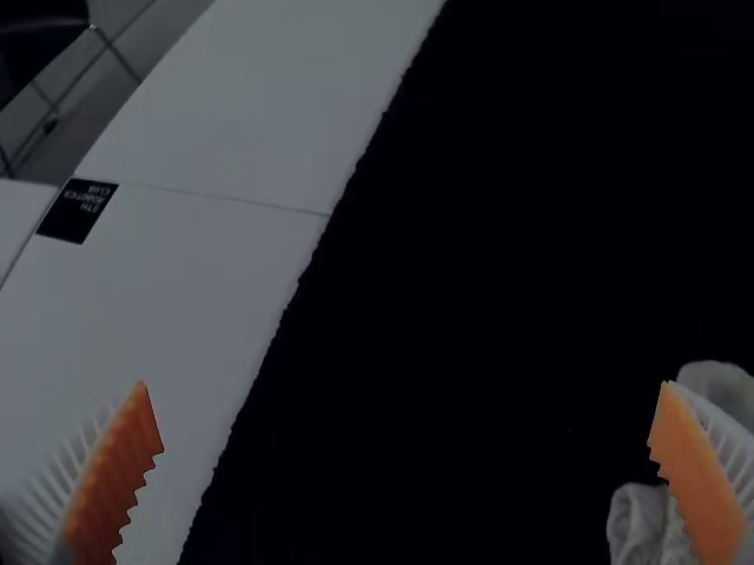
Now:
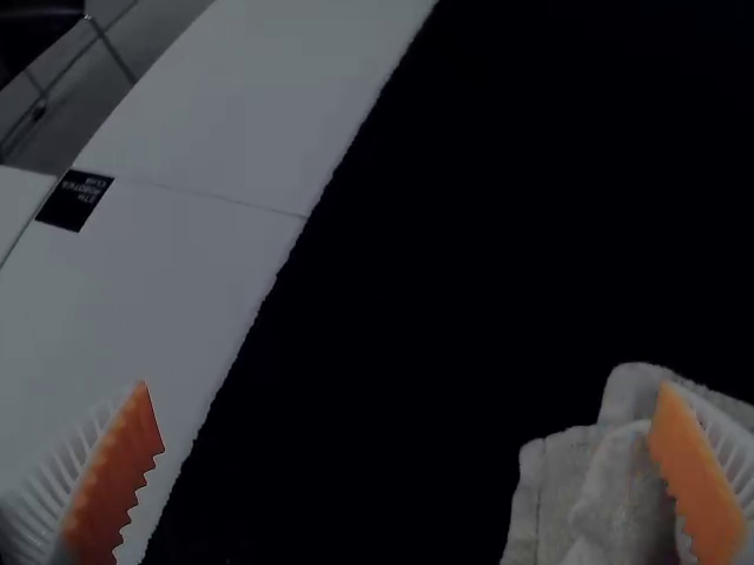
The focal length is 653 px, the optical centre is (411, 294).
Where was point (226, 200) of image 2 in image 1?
[240, 201]
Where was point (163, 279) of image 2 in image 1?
[174, 290]
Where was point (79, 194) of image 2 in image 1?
[82, 204]
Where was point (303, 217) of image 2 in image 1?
[325, 215]
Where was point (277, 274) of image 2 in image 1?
[299, 279]
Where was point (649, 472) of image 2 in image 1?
hidden
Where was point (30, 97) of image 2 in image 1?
[39, 110]
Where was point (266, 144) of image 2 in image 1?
[281, 139]
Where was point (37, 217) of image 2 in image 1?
[38, 230]
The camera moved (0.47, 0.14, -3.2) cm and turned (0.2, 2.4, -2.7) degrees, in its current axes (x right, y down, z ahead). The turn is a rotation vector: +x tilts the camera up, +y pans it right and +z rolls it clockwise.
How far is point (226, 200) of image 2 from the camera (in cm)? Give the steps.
Same point in image 1: (240, 201)
Lens distortion: too large to triangulate
Depth by eye ≈ 38.0 cm
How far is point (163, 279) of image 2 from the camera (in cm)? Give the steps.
Same point in image 1: (174, 290)
Lens distortion: too large to triangulate
Depth by eye ≈ 34.7 cm
